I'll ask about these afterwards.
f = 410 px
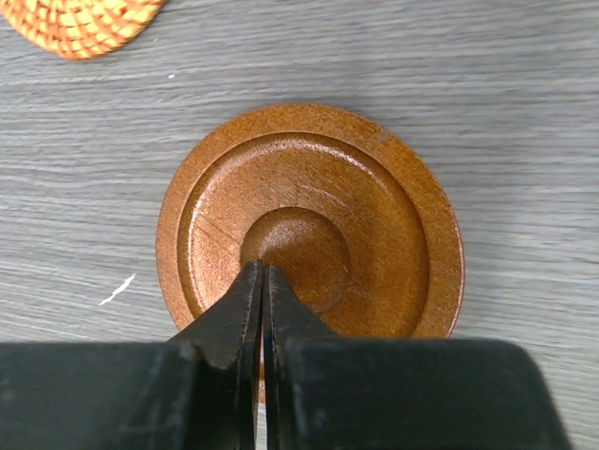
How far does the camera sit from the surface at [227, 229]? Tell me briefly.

Somewhere near 5.8 inches.

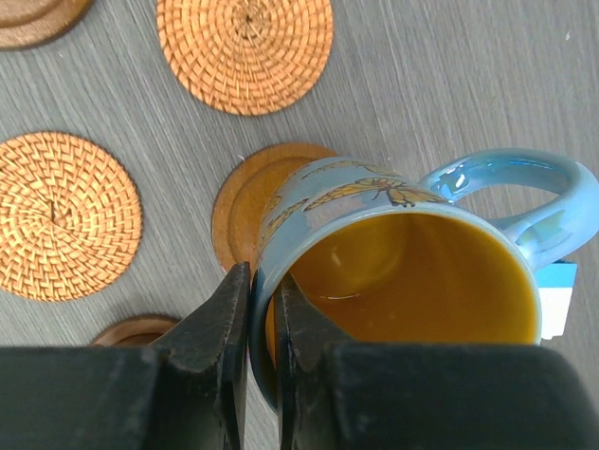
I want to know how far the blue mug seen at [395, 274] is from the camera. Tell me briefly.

Approximately 7.4 inches.

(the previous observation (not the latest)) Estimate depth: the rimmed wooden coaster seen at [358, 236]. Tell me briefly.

Depth: 5.2 inches.

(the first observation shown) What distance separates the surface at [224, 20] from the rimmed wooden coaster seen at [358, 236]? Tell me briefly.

The distance is about 3.6 inches.

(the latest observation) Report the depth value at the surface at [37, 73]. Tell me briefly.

Approximately 8.5 inches.

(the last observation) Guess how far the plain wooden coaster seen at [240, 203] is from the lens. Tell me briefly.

Maybe 10.0 inches.

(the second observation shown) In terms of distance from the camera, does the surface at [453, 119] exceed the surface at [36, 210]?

yep

